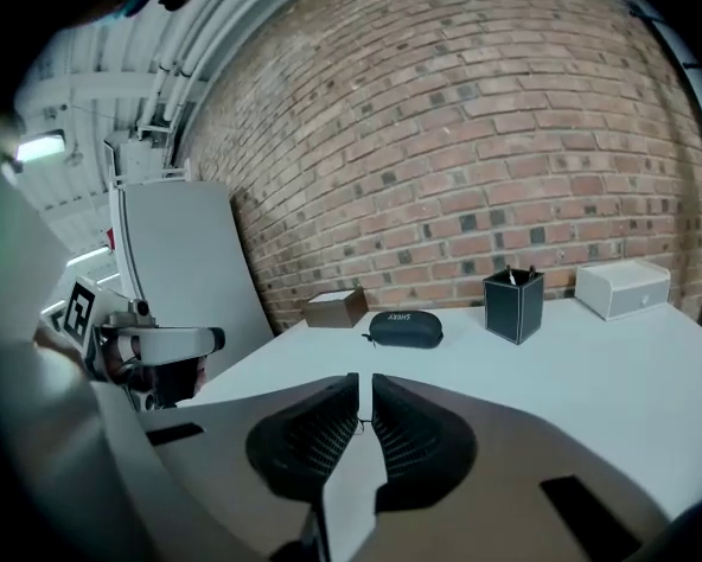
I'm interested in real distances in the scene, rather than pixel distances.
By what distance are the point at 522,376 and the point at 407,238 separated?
0.427 meters

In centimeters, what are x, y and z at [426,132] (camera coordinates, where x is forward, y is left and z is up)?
(37.6, -19.3, 40.3)

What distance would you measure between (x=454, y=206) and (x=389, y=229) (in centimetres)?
19.5

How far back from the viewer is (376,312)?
617 mm

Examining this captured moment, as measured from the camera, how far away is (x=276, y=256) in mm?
821

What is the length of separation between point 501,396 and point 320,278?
26.00 inches

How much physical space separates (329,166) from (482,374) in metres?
0.691

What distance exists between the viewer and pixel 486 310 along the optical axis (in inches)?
12.10

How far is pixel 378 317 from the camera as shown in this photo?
39.3 cm

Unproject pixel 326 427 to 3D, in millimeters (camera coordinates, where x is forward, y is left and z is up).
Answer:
(72, 13, -70)

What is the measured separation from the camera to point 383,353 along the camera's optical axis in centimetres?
37.3

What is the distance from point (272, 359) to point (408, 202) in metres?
0.599

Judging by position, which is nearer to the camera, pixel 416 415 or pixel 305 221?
pixel 416 415

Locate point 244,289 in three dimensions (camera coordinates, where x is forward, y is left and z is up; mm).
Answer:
(828, 528, -41)

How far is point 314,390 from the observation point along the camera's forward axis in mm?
81

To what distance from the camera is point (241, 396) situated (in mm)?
341

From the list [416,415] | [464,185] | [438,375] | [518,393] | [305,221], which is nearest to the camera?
[416,415]

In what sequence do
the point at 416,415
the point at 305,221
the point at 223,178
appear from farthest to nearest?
the point at 223,178
the point at 305,221
the point at 416,415

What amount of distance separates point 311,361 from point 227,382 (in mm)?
263

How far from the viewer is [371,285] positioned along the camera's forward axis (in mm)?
606

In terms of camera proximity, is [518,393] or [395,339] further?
[395,339]

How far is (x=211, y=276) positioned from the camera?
0.699m
